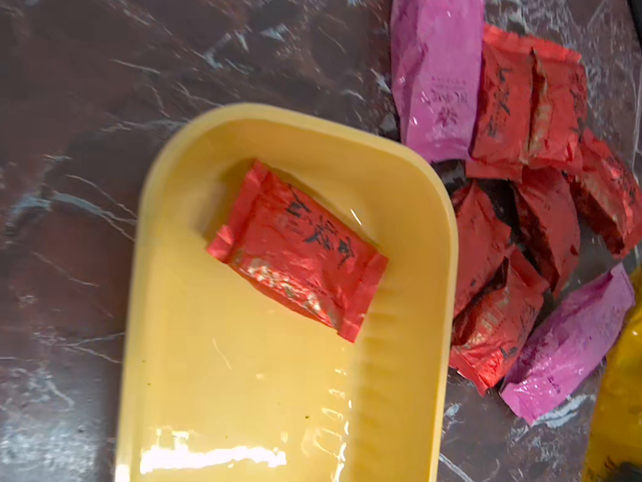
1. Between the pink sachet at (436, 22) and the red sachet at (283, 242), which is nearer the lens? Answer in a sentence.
Of the red sachet at (283, 242) and the pink sachet at (436, 22), nearest the camera position is the red sachet.
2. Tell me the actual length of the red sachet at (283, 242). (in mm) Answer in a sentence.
Physically, the red sachet at (283, 242) is about 95 mm in length.
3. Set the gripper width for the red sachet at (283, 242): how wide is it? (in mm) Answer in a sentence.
Measured across, the red sachet at (283, 242) comes to 54 mm.
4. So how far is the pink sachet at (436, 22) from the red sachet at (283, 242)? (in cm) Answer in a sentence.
Between the pink sachet at (436, 22) and the red sachet at (283, 242), the distance is 16.4 cm.
